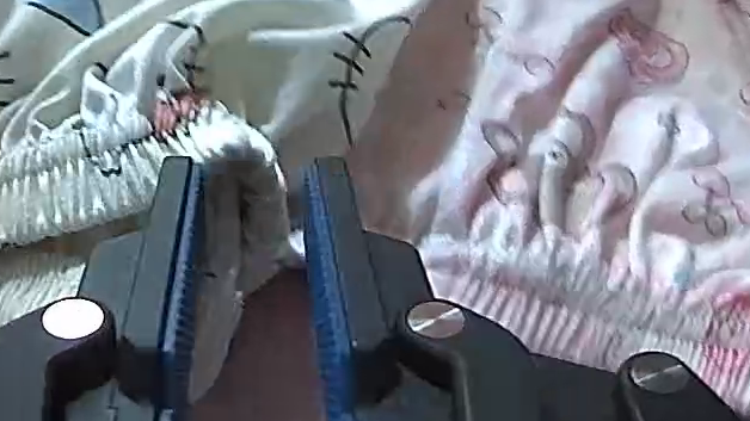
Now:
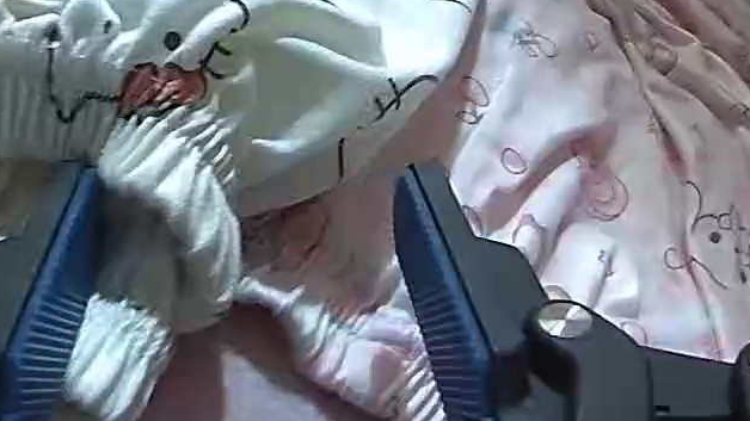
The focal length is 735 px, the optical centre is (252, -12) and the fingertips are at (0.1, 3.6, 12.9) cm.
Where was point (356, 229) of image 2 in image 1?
[383, 178]
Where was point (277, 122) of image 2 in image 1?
[267, 106]
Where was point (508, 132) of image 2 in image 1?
[527, 41]
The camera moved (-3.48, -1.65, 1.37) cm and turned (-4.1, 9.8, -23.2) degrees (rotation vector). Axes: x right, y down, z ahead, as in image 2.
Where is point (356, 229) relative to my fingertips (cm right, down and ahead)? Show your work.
In image 1: (383, 178)
Lens distortion: small
With the camera's turn undone = (383, 178) rotated by (4.1, -9.8, 23.2) degrees = (185, 133)
Parallax in x = 185 - 356 = -171 px
Pixels from centre = 185 - 252 = -67 px
Depth = (focal length × move right - pixels from centre × move ahead) / parallax = (735 × (-3.48) - (-67) × 1.37) / (-171) = (-2557.8 - (-91.79)) / (-171) = -2466.01 / (-171) = 14.4 cm
Right of the camera ≈ 2.1 cm
Down from the camera ≈ 4.9 cm
Offset = (right, down, depth) - fingertips = (2.1, 4.9, 14.4) - (0.1, 3.6, 12.9) = (2.0, 1.3, 1.5) cm
Between the fingers? maybe
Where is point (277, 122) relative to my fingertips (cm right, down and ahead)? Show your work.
In image 1: (267, 106)
Lens distortion: small
With the camera's turn undone = (267, 106) rotated by (4.1, -9.8, 23.2) degrees = (106, 26)
Parallax in x = 106 - 277 = -171 px
Pixels from centre = 106 - 252 = -146 px
Depth = (focal length × move right - pixels from centre × move ahead) / parallax = (735 × (-3.48) - (-146) × 1.37) / (-171) = (-2557.8 - (-200.02)) / (-171) = -2357.78 / (-171) = 13.8 cm
Right of the camera = (x - centre x) × depth / focal length = (277 - 252) × 13.8 / 735 = 0.5 cm
Down from the camera = (y - centre y) × depth / focal length = (122 - (-12)) × 13.8 / 735 = 2.5 cm
Offset = (right, down, depth) - fingertips = (0.5, 2.5, 13.8) - (0.1, 3.6, 12.9) = (0.4, -1.1, 0.9) cm
Between the fingers? maybe
